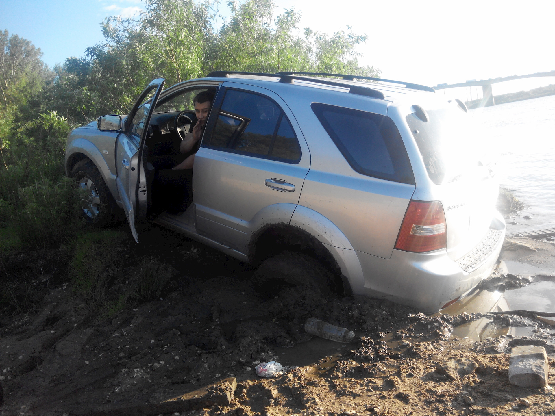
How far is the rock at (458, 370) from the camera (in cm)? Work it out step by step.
Endpoints: (438, 373), (472, 360)
Real size ≈ 22.0 cm
Apparent size = √((472 − 438)² + (373 − 360)²) = 36 px
Focal length ≈ 380 px
Distance from the camera = focal length × real size ÷ apparent size = 380 × 22.0 ÷ 36 = 232.2 cm
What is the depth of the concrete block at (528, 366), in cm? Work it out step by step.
Endpoints: (528, 345), (528, 387)
Real size ≈ 23.2 cm
Apparent size = 387 − 345 = 42 px
Distance from the camera = focal length × real size ÷ apparent size = 380 × 23.2 ÷ 42 = 209.9 cm
